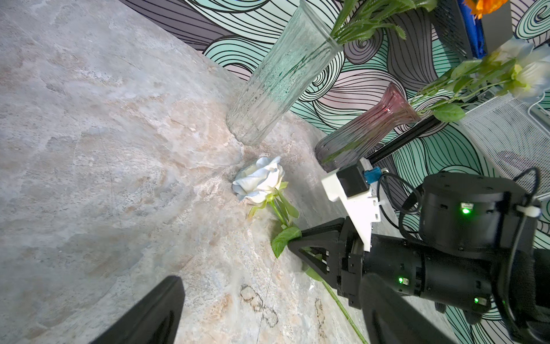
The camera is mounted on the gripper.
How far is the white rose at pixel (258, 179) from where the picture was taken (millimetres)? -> approximately 269 mm
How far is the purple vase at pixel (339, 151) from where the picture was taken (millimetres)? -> approximately 475 mm
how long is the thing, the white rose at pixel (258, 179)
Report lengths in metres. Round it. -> approximately 0.08 m
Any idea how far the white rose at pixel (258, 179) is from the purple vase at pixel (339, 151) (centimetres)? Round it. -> approximately 28 cm
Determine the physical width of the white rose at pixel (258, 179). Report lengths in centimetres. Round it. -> approximately 5 cm
